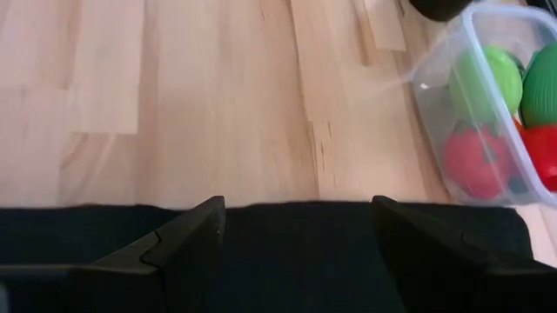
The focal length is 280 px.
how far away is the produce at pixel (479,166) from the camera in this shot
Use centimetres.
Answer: 23 cm or so.
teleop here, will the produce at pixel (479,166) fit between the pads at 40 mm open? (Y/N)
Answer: N
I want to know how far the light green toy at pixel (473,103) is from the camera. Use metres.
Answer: Maybe 0.22 m.
